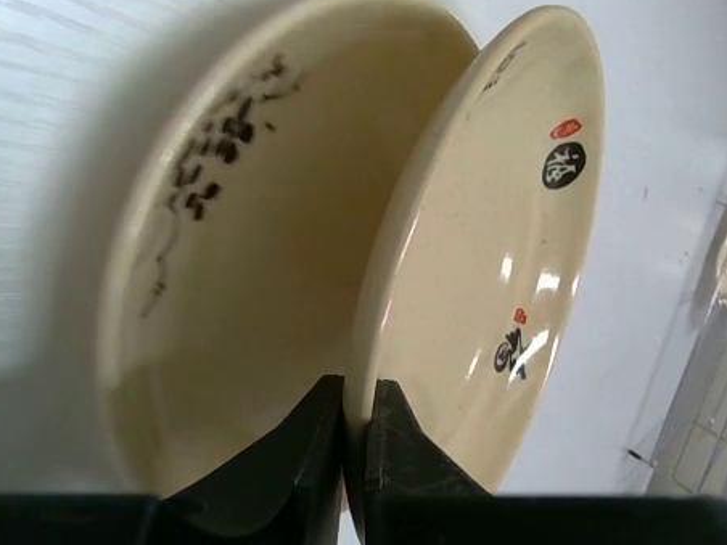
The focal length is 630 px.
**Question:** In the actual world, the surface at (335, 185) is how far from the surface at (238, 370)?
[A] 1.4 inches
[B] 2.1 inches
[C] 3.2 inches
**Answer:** [B]

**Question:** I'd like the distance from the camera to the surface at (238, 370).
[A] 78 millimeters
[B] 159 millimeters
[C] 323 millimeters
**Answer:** [B]

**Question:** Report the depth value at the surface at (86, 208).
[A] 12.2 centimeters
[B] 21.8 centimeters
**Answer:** [A]

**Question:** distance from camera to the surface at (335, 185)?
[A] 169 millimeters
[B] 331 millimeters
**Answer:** [A]

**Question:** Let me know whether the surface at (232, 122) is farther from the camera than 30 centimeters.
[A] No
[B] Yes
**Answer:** [A]

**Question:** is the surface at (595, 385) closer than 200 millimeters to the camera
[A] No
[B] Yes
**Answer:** [A]

